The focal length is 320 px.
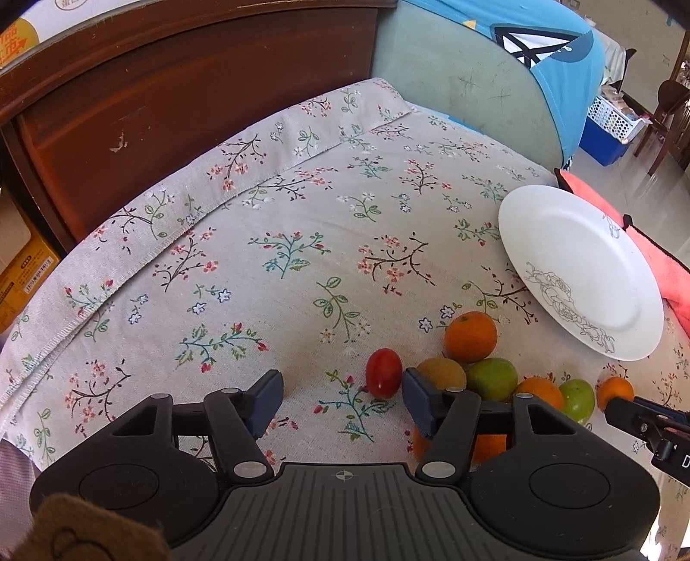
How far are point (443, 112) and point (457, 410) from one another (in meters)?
0.451

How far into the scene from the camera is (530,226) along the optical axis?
25.7 centimetres

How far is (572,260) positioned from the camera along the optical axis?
24.3 centimetres

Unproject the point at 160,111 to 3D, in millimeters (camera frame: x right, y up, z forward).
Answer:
(-140, 141, 182)

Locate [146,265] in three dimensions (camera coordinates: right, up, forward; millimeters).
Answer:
(-150, 25, 209)

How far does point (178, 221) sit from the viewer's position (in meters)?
0.215

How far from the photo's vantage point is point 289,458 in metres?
0.147

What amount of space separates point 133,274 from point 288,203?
0.134m

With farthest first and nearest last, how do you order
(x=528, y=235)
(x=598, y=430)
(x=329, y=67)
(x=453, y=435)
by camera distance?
1. (x=329, y=67)
2. (x=528, y=235)
3. (x=598, y=430)
4. (x=453, y=435)

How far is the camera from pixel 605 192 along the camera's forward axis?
103.7cm

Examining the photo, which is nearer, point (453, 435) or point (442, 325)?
point (453, 435)

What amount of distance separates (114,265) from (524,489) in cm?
24.7

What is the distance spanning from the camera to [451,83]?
36.1cm

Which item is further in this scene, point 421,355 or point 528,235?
point 528,235

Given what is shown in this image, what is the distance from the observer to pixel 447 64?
34.3 centimetres

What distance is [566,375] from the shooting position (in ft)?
0.597

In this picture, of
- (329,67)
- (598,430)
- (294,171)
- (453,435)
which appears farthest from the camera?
(329,67)

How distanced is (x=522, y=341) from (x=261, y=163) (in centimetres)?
25.2

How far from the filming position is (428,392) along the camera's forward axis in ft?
0.357

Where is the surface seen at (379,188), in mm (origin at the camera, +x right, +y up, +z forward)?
(29, 96, 269)

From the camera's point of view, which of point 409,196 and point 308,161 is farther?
point 308,161

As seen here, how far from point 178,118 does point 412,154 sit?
23.3cm

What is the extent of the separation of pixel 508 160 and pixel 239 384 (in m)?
0.396
